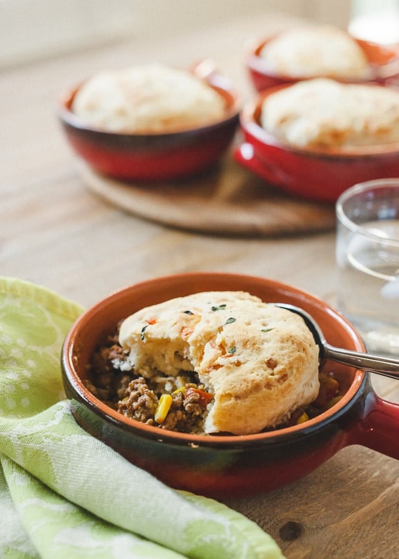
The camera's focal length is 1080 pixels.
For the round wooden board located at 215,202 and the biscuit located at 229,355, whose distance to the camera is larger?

My answer is the round wooden board.

